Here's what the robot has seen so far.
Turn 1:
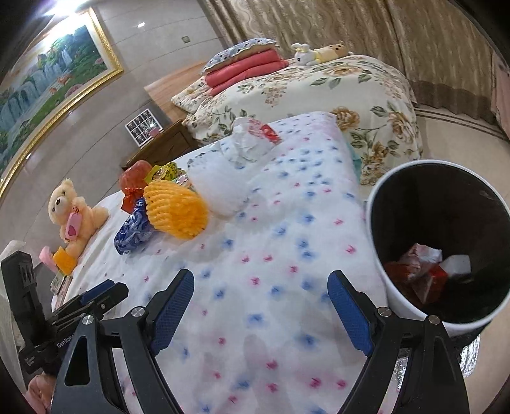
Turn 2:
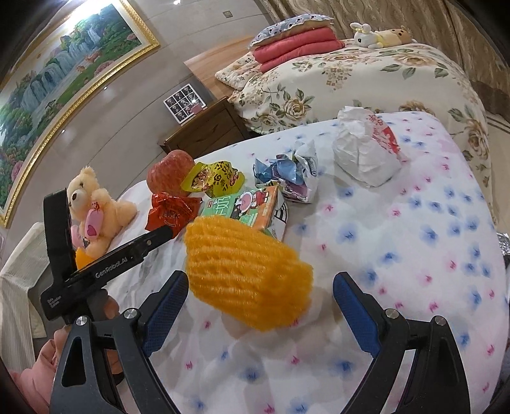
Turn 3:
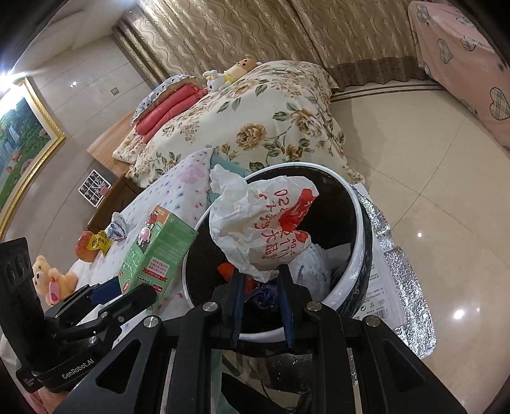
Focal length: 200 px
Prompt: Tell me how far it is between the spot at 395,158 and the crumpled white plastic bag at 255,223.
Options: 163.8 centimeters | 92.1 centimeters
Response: 92.1 centimeters

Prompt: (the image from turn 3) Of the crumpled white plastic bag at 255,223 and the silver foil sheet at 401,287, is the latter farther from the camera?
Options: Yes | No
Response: Yes

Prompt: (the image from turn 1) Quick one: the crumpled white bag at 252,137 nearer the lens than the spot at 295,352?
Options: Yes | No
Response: No

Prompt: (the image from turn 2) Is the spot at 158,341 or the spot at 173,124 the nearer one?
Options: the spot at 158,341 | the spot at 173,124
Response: the spot at 158,341

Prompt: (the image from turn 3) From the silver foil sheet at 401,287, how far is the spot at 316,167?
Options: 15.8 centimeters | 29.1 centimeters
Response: 29.1 centimeters

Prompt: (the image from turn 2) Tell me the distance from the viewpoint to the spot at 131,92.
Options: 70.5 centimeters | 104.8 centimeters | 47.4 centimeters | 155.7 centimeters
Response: 104.8 centimeters

